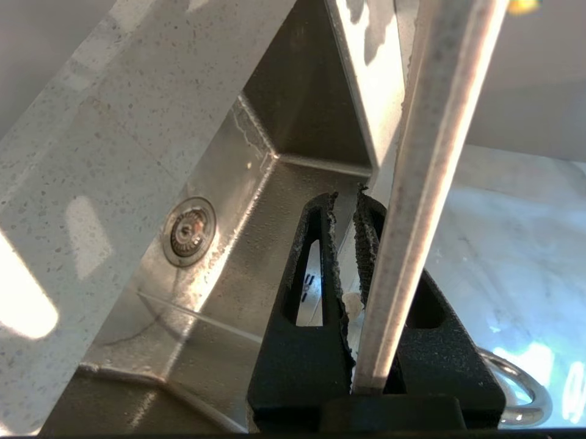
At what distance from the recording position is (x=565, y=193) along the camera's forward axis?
698 mm

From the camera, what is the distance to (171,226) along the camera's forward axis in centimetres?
60.9

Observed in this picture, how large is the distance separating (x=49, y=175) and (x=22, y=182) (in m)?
0.013

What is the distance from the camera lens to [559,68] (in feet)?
1.961

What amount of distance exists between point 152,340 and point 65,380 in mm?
389

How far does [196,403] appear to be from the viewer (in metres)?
0.628

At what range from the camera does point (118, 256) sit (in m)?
0.262

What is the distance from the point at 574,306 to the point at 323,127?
0.503 meters

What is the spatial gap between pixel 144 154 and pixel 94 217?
5.1cm

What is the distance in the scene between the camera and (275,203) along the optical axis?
29.81 inches

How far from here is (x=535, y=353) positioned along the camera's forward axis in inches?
23.83

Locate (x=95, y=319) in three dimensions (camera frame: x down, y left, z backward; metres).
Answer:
(0.065, 0.128, -0.259)

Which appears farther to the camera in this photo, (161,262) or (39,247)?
(161,262)

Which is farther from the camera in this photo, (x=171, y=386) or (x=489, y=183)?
(x=489, y=183)

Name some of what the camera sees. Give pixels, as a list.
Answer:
- board (431, 182)

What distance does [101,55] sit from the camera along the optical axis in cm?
23.1

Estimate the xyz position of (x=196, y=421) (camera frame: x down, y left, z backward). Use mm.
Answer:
(303, 145, -595)

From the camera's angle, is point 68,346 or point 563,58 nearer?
point 68,346
